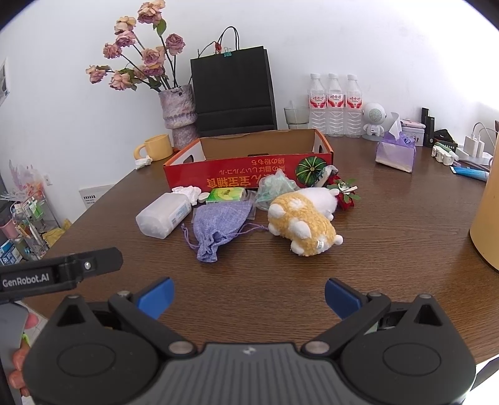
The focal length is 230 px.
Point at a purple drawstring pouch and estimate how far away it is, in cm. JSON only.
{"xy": [217, 222], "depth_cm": 32.8}
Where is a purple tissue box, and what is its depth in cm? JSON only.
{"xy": [397, 154], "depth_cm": 45.5}
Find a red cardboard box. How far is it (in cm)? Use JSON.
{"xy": [227, 160], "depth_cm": 41.5}
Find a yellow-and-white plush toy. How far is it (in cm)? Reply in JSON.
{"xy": [295, 218], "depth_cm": 28.9}
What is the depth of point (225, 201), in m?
0.407
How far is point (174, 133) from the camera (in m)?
0.781
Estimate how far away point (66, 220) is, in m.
1.411
